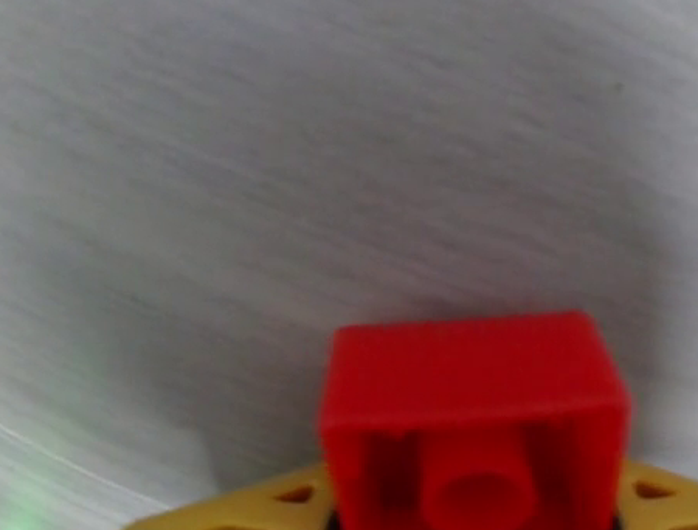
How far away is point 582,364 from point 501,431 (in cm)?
1.2

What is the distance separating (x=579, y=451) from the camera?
0.206 feet

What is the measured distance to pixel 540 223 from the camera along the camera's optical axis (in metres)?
0.08

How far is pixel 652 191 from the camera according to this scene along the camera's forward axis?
73mm

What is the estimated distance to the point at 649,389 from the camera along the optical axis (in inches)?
3.36

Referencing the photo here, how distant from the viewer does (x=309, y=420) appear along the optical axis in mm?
90

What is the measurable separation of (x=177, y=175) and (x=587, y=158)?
0.159 ft

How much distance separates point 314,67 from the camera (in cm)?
7.0

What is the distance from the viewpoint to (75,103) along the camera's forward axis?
0.238 ft

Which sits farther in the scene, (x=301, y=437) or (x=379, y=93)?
(x=301, y=437)

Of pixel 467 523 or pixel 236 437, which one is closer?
pixel 467 523

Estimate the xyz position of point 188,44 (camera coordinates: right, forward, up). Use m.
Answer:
(-0.019, 0.069, 0.024)

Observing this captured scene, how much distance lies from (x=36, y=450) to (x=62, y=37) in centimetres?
6.8

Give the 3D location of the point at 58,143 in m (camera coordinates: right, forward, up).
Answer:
(-0.037, 0.075, 0.014)

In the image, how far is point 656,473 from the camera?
79mm

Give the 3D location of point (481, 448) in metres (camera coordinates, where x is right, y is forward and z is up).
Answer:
(0.013, 0.063, -0.019)

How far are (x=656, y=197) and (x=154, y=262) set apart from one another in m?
0.06

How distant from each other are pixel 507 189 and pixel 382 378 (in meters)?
0.03

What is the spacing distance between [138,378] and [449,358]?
0.04m

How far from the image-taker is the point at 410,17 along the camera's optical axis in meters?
0.07

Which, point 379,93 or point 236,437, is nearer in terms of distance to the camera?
point 379,93
